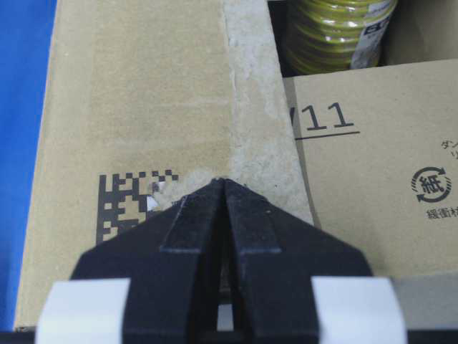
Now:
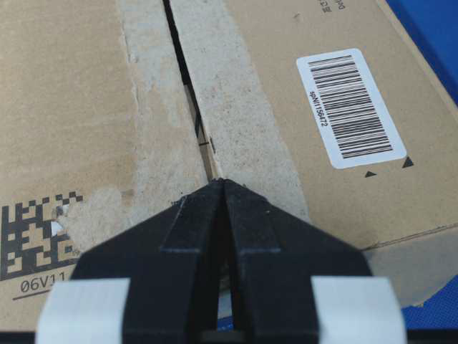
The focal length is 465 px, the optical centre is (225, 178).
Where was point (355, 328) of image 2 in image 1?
on the gripper
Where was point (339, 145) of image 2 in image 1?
moved
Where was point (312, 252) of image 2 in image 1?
on the gripper
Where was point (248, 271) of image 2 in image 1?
on the gripper
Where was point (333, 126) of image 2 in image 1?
moved
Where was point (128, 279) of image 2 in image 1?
on the gripper
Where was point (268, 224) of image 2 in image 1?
on the gripper
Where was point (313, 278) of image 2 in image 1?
on the gripper
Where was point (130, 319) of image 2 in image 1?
on the gripper
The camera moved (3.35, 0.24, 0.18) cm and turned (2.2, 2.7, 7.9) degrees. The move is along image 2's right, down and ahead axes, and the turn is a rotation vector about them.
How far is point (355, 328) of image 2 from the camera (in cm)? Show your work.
Match in image 1: it moves with the camera, so can't triangulate
Depth: about 7.8 cm
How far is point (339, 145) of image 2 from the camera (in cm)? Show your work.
Match in image 1: it moved, so can't triangulate
Depth: about 18.1 cm
